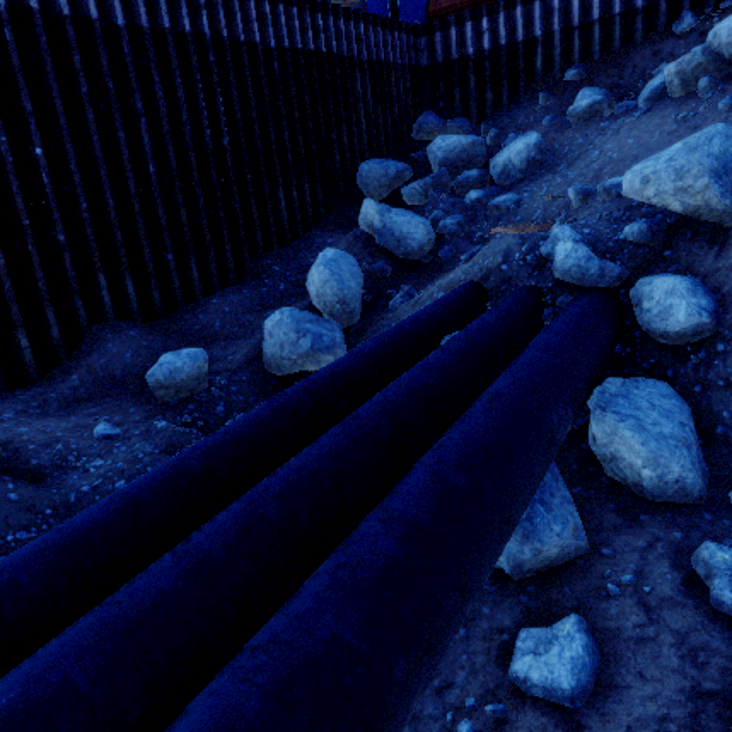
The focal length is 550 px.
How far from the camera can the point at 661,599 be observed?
3890mm

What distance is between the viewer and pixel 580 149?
1221 cm

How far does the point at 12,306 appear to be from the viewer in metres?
7.48

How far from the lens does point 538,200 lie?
1118 centimetres

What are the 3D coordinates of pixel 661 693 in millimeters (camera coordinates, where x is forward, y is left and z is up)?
(3307, -1569, -1758)

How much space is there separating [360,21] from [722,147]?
11.3 metres

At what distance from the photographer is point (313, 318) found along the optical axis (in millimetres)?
8230

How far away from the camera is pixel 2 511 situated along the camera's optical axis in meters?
4.89

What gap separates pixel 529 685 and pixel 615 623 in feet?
2.47

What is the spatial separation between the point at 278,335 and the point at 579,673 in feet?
18.9

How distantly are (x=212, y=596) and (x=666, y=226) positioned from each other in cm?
697

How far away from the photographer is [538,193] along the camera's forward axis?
11457 millimetres

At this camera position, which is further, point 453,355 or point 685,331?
point 685,331

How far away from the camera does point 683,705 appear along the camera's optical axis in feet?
10.6

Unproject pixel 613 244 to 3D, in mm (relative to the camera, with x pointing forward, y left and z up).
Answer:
(7358, -3138, 1596)

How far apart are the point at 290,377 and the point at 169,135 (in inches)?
206

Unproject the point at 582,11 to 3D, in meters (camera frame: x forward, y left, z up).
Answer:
(15.07, -5.86, 9.78)

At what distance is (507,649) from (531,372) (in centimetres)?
197

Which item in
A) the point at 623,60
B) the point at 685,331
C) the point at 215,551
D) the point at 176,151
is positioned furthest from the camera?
the point at 623,60

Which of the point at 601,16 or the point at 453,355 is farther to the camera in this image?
the point at 601,16

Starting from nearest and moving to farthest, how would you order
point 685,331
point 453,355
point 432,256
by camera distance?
point 453,355
point 685,331
point 432,256

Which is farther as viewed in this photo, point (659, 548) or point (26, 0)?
point (26, 0)

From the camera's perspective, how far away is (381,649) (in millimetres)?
2290
